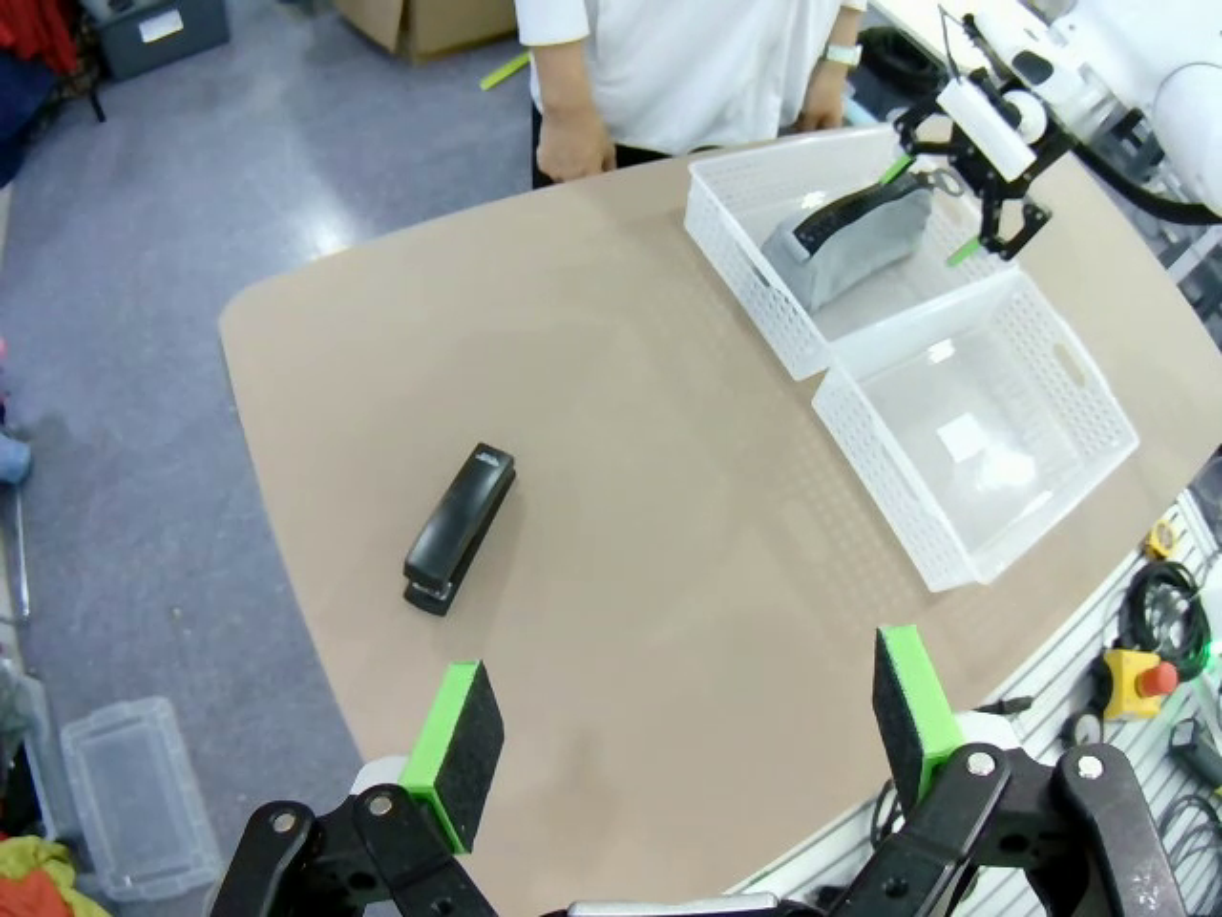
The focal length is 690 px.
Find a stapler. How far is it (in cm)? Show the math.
Location: (459, 528)
Endpoints: (415, 606), (494, 449)
Size in the image = sqrt((494 - 415)^2 + (606 - 449)^2) = 176 px
True size: about 12.0 cm
Depth = focal length * true size / size in the image = 690 * 12.0 / 176 = 47.0 cm
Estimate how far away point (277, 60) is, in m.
1.994
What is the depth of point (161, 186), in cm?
169.8
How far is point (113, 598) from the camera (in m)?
1.231
